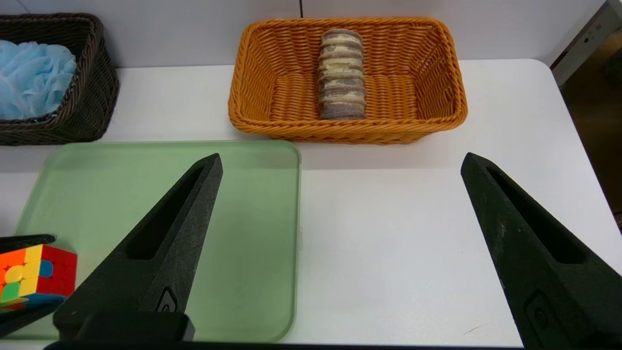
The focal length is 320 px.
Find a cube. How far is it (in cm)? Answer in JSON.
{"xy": [37, 268], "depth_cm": 34.5}
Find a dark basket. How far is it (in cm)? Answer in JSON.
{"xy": [76, 123], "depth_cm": 43.0}
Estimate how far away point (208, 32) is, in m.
0.49
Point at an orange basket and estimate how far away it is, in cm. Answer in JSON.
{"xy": [415, 98], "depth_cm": 48.2}
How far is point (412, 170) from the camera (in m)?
0.44
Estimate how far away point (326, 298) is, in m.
0.37
